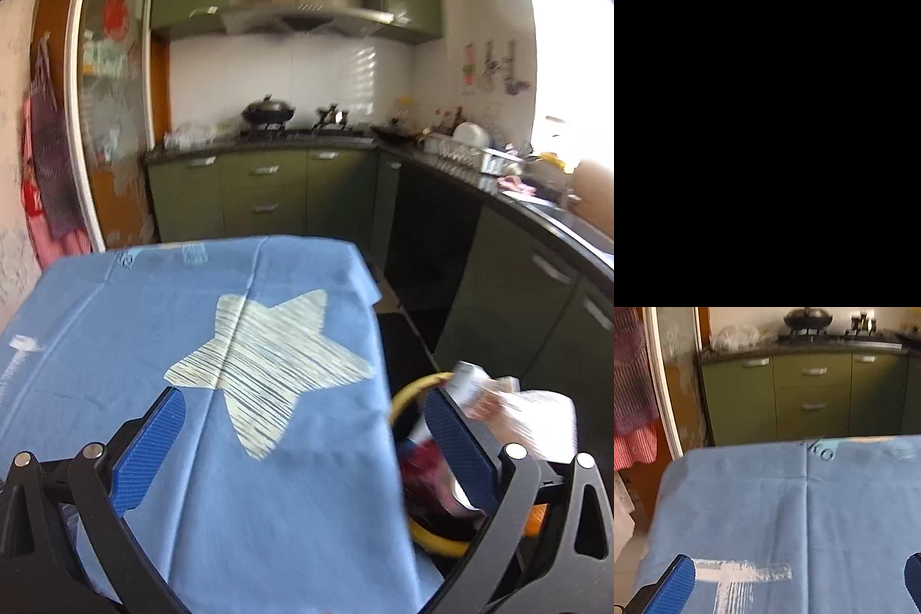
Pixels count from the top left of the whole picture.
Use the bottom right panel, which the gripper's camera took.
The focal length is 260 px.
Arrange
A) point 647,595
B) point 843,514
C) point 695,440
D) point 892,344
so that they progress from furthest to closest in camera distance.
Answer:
1. point 892,344
2. point 695,440
3. point 843,514
4. point 647,595

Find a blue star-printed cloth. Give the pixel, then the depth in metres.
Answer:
[862, 546], 0.260 metres

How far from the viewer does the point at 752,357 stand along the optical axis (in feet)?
4.551

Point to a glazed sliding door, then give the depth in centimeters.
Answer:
[672,335], 98.6 centimeters

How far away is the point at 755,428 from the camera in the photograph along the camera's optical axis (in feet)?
5.223

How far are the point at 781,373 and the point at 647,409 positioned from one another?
2.693 feet

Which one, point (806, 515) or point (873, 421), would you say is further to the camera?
point (873, 421)

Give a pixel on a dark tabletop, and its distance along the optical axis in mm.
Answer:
[799, 345], 1414 mm

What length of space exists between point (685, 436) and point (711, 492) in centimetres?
79.5

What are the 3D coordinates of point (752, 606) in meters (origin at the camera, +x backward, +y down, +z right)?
(-0.214, 0.135, -0.017)

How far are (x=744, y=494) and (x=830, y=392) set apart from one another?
1304 mm

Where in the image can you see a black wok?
[807,319]

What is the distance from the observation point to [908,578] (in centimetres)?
9.6

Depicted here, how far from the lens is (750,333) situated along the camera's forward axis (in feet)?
5.279

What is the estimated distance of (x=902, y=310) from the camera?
5.533ft

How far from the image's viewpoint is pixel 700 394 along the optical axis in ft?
4.796

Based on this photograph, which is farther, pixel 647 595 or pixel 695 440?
pixel 695 440

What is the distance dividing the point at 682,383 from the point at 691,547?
100.0 cm

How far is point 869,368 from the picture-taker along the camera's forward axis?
143.1 cm

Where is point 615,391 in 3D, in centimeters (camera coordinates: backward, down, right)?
(-82.1, -26.6, -56.6)

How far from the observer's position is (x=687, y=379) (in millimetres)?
1200
